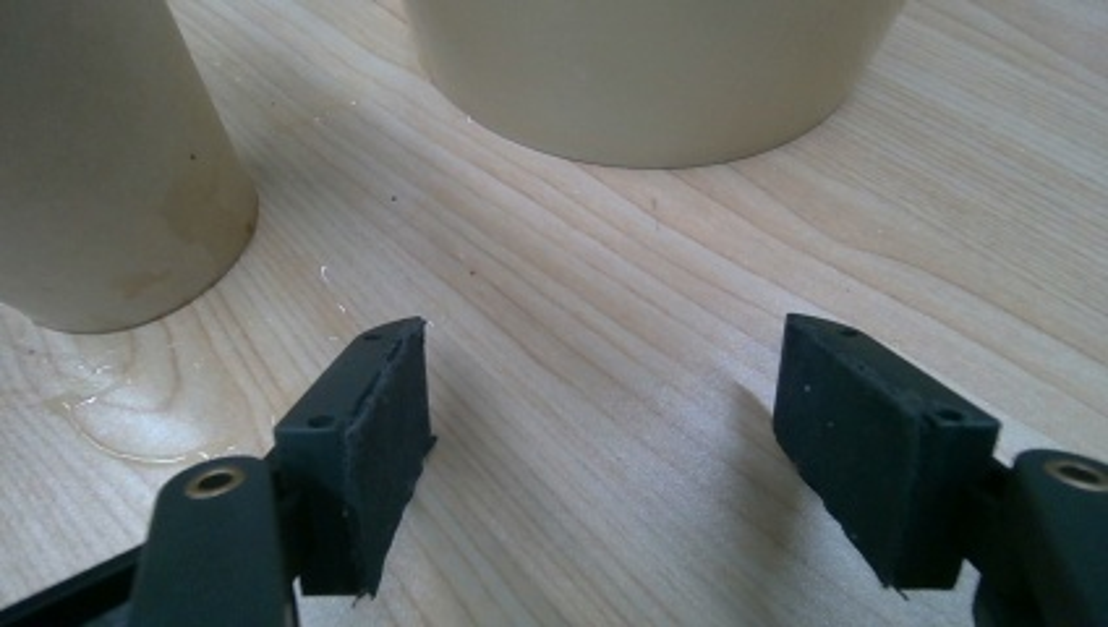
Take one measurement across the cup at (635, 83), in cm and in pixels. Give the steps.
Real size ≈ 10.3 cm
Opposite edges: (437, 83), (850, 83)
Size in pixels = 850 - 437 = 413 px
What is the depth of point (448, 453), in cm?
10.4
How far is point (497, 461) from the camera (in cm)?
10.3
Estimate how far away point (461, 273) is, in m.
0.12
